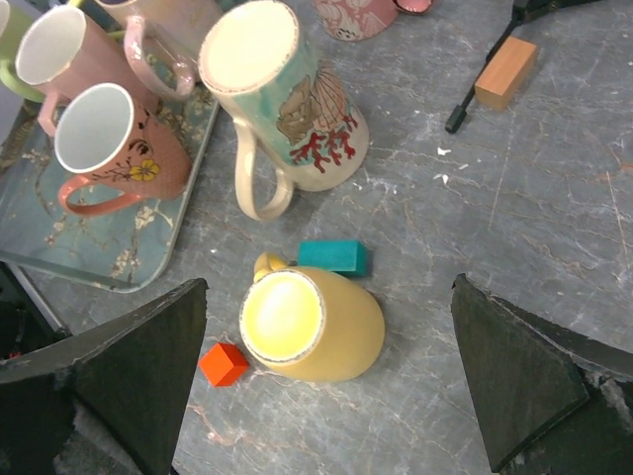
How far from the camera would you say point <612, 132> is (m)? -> Looks like 0.310 m.
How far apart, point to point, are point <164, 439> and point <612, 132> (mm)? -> Straight line: 353 mm.
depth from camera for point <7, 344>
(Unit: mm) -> Close to 439 mm.
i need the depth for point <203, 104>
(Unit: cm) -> 46.3 cm from the camera.
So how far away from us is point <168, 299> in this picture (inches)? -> Depth: 4.8 in.
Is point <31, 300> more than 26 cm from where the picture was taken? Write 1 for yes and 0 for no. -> 1
